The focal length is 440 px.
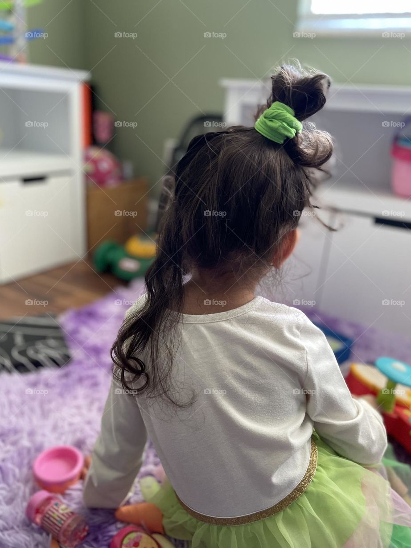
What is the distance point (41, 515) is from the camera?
2.29ft

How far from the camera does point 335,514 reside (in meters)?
0.54

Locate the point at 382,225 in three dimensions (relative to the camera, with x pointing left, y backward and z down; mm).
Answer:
(-530, -1321, -145)

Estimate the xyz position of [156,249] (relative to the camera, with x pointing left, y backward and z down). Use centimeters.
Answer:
(6, -56, -3)

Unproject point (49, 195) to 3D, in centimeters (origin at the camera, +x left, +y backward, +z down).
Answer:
(60, -169, -30)

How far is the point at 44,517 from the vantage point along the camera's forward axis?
0.69 m

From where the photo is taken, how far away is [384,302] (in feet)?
4.03

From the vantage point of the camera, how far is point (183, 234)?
0.50 metres

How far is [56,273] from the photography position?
1.72 metres

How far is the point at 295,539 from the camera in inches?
21.0

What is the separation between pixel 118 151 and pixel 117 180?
247 mm

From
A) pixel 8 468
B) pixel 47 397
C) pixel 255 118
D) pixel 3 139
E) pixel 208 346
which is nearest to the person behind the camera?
pixel 208 346

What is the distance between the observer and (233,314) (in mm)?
500

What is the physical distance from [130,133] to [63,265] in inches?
29.2

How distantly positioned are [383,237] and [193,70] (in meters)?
0.90

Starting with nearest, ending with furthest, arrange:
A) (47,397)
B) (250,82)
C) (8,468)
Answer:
(8,468) < (47,397) < (250,82)

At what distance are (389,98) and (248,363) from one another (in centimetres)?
109

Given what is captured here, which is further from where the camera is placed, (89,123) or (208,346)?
(89,123)

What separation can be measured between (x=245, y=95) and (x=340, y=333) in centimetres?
81

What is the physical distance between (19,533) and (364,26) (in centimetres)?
146

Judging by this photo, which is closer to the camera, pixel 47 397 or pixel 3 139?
pixel 47 397

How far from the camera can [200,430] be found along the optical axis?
53 centimetres

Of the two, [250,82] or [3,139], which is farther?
[3,139]
